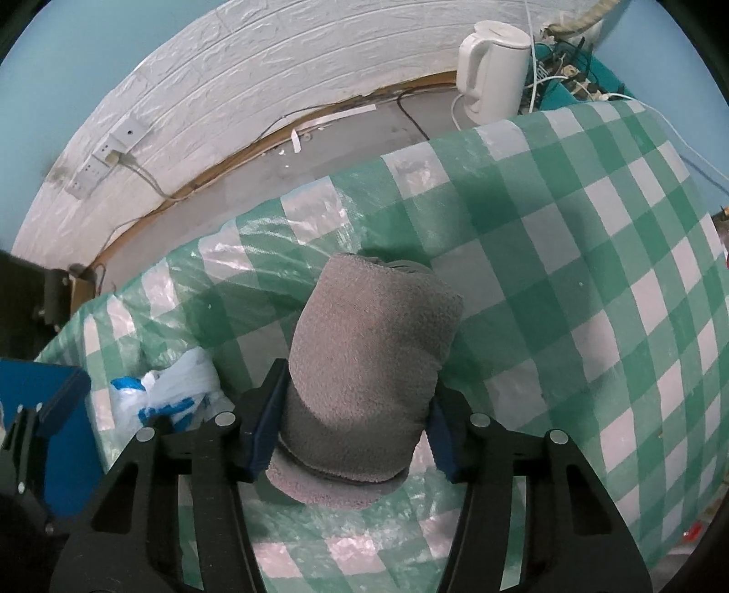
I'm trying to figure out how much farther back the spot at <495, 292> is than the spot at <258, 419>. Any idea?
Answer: 2.3 inches
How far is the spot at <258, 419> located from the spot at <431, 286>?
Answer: 2.8 inches
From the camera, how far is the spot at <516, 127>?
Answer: 5.0 inches
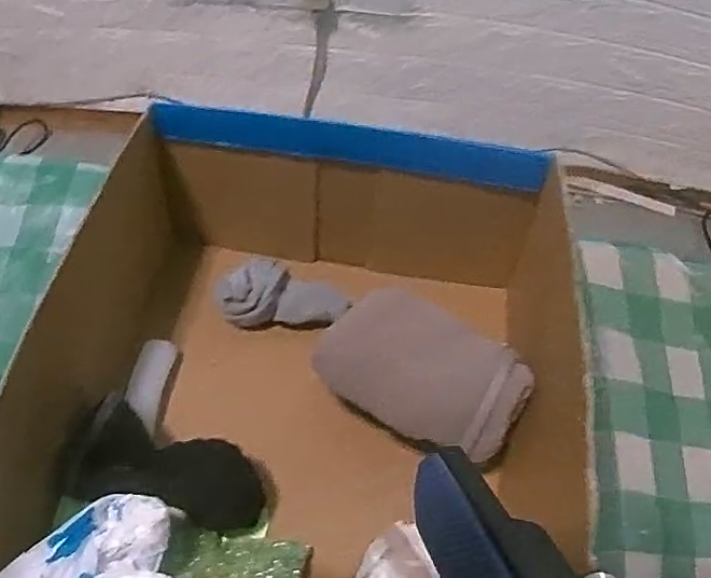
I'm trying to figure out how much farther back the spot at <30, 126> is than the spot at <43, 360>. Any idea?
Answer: 30.0 inches
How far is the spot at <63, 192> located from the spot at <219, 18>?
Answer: 21.8 inches
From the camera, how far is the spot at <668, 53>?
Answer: 33.6 inches
